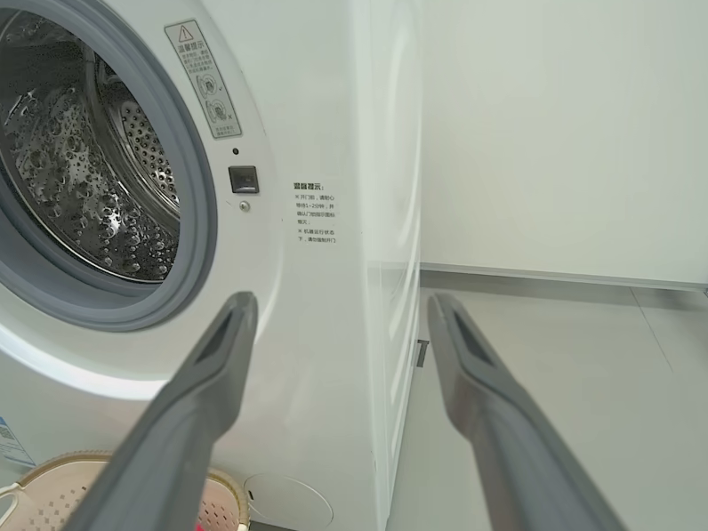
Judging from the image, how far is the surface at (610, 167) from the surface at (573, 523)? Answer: 95.1 cm
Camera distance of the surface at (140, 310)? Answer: 42.1 cm
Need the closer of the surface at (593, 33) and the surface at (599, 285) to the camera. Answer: the surface at (593, 33)
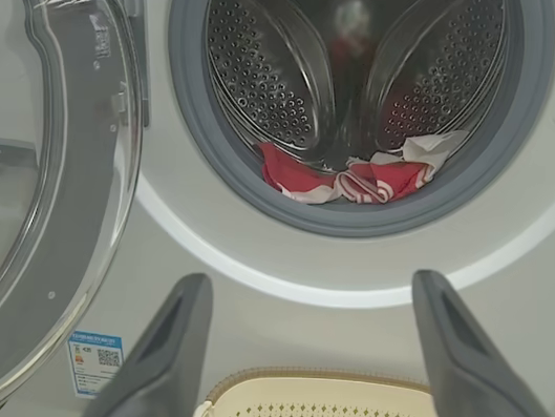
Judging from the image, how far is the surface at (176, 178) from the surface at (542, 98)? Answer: 33.8 cm
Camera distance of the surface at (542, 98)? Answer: 43.5 cm
